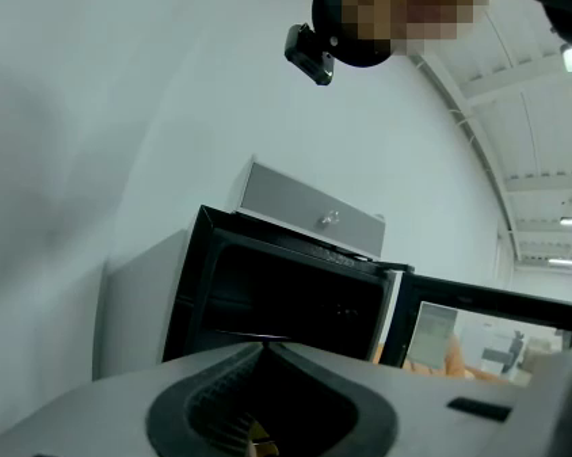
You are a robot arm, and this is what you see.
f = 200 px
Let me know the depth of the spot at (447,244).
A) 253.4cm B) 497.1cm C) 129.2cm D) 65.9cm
C
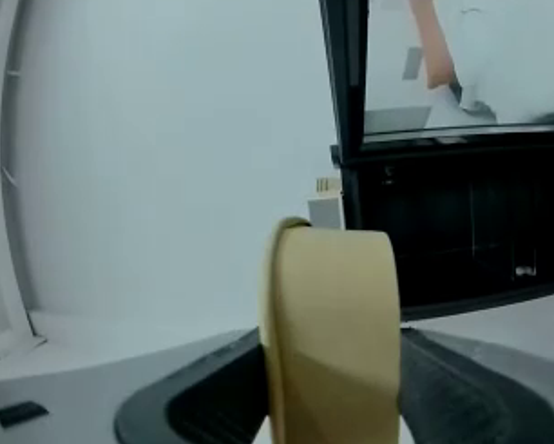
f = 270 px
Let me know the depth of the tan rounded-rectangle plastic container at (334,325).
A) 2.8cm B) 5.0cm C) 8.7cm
C
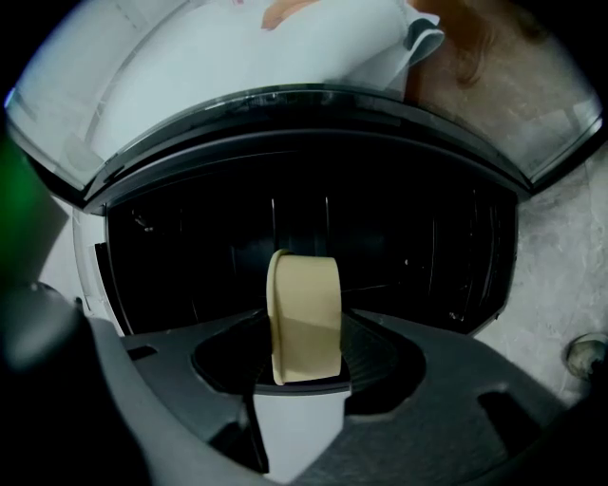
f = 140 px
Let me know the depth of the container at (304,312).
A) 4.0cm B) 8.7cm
B
